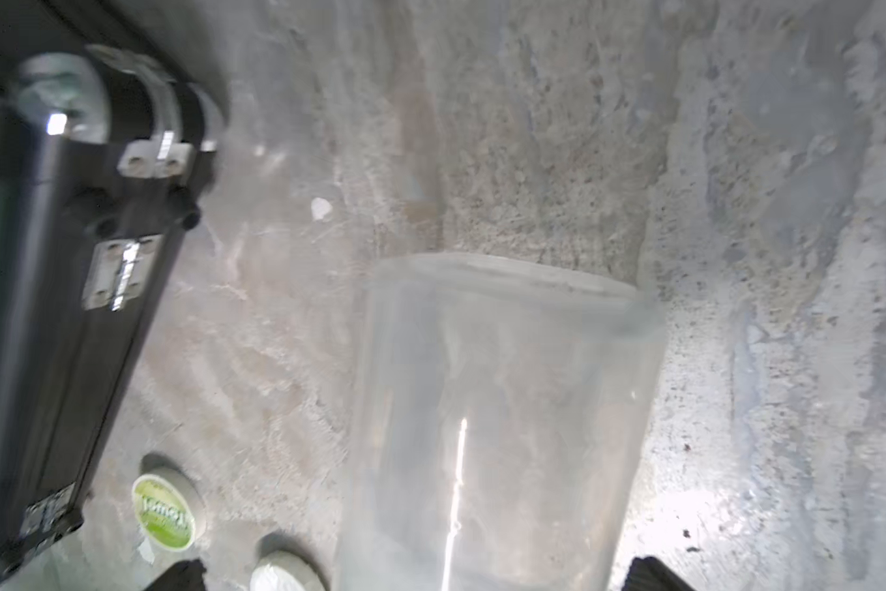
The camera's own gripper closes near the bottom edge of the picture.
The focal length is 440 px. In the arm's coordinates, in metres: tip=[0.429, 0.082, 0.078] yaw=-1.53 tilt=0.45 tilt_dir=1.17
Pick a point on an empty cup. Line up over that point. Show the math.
Empty cup: at (493, 455)
Spot straight below the gripper: (486, 436)
Gap right in the picture ≈ 0.004 m
Gap up in the picture ≈ -0.007 m
Picture right, in the arm's axes = (cos(yaw), sin(yaw)) = (cos(-1.53), sin(-1.53)) = (0.041, -0.999)
Picture up, in the arm's axes = (-sin(yaw), cos(yaw)) = (0.999, 0.041)
Move = gap right * picture right + gap up * picture up = 0.004 * (0.041, -0.999) + (-0.007) * (0.999, 0.041) = (-0.007, -0.004) m
New position = tip + move = (0.429, 0.082) + (-0.007, -0.004) = (0.422, 0.078) m
Distance to move = sqrt((-0.007)^2 + (-0.004)^2) = 0.008 m
Lined up to begin with (within 0.02 m)? 0.008 < 0.02, so yes
